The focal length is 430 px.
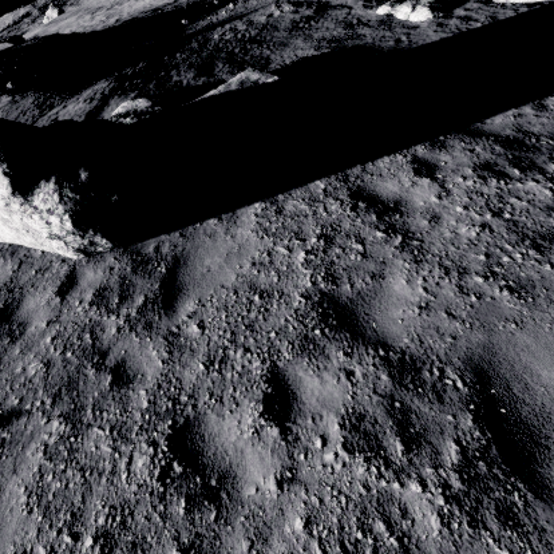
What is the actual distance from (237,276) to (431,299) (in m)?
2.43

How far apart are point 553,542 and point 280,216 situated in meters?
4.58

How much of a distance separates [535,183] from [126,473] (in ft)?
19.3

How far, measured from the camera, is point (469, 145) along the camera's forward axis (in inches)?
261

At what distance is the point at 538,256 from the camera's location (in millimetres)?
4959

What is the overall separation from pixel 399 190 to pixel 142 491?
16.2 ft

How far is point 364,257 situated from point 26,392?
15.1ft

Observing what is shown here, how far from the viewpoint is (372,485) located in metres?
3.85

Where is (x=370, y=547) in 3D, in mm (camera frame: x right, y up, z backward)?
(665, -1982, -3576)

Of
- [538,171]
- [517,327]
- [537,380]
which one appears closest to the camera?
[537,380]

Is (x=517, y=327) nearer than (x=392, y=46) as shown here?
Yes

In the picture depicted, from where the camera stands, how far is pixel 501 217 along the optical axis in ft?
17.9

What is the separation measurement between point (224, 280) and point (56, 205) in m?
2.86

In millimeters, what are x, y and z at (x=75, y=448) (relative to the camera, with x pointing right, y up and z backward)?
(-2174, -1809, -4683)

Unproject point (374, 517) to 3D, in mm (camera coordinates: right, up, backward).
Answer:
(726, -1828, -3697)

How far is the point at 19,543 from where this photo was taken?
163 inches

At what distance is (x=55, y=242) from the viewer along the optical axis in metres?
6.73

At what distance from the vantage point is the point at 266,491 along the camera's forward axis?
157 inches

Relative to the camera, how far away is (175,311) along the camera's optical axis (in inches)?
225

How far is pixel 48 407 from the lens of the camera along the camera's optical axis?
5.13 meters

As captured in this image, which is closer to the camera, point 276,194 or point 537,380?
point 537,380

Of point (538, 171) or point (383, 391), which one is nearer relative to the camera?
point (383, 391)

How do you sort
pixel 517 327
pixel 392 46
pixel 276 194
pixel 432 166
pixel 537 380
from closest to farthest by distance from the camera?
pixel 537 380 → pixel 517 327 → pixel 432 166 → pixel 276 194 → pixel 392 46
